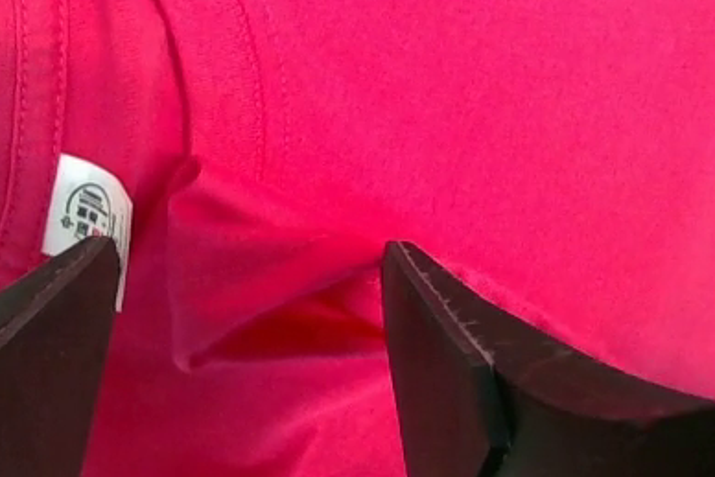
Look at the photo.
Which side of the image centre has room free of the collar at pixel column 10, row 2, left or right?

right

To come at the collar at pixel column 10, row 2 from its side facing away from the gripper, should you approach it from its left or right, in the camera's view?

left

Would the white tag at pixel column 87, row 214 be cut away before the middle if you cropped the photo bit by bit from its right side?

no

